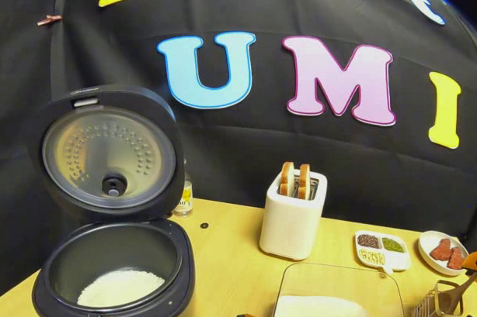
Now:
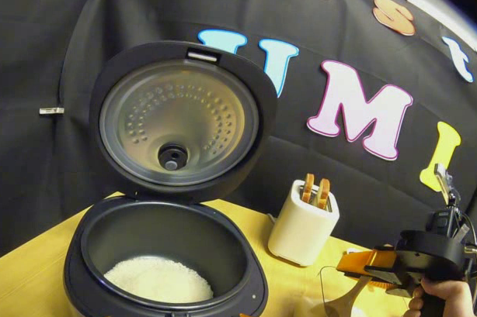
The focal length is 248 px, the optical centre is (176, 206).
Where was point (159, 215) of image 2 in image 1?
[122, 234]
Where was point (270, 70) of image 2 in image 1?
[233, 64]
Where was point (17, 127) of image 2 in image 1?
[25, 171]
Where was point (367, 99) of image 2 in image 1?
[343, 67]
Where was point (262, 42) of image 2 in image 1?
[217, 38]
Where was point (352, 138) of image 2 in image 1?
[339, 111]
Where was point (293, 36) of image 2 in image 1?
[245, 23]
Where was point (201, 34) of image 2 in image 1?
[160, 46]
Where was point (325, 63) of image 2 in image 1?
[287, 41]
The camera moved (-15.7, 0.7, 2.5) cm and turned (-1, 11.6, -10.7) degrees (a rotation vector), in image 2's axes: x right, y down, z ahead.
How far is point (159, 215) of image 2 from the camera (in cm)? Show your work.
Match in image 1: (122, 234)
Lens distortion: small
With the camera's turn undone = (122, 234) rotated by (1, -11.6, 10.7) degrees = (62, 215)
Disparity in x = 62 − 159 = -97 px
Pixels from centre = 62 − 176 = -114 px
Depth = (focal length × move right − pixels from centre × move ahead) / disparity = (248 × (-15.7) − (-114) × 2.5) / (-97) = (-3893.6 − (-285)) / (-97) = -3608.6 / (-97) = 37.2 cm
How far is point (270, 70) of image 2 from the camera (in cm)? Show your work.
Match in image 1: (233, 64)
Lens distortion: too large to triangulate
Depth by eye ≈ 63.0 cm
